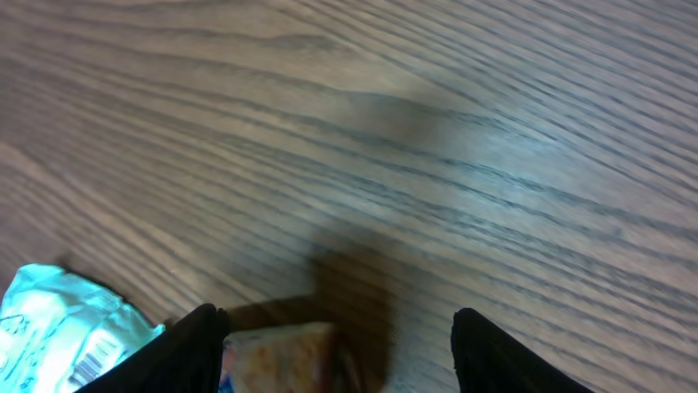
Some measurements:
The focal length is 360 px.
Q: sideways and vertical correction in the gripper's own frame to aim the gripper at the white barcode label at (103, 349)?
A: Shift 0.11 m left and 0.06 m down.
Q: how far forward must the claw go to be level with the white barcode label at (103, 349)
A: 0.05 m from the fingertips.
